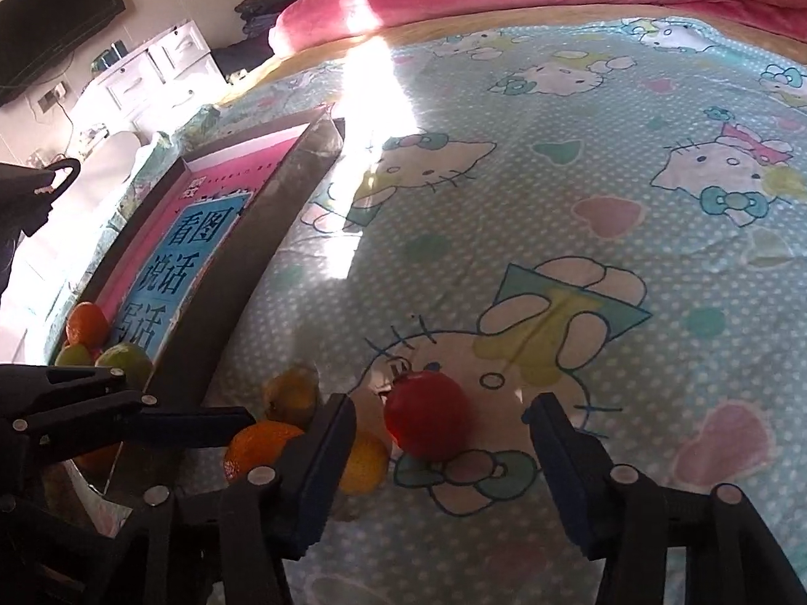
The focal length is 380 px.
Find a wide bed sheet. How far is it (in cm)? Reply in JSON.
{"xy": [665, 218], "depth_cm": 15.7}
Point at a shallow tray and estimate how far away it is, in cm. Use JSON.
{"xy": [246, 267], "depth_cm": 20.4}
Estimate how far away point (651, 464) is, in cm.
10.0
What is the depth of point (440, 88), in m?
0.308
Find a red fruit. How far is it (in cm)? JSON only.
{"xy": [428, 415], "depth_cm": 11.9}
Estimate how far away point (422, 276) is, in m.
0.177
